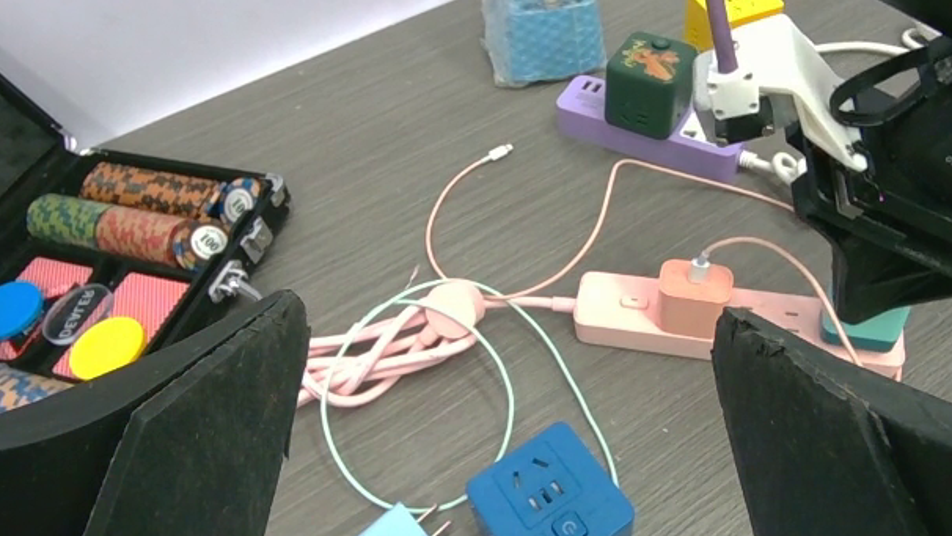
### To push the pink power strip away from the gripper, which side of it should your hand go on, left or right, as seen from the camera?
Left.

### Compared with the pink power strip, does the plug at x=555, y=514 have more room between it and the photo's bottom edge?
No.

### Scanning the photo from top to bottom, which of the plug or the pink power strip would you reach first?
The pink power strip.

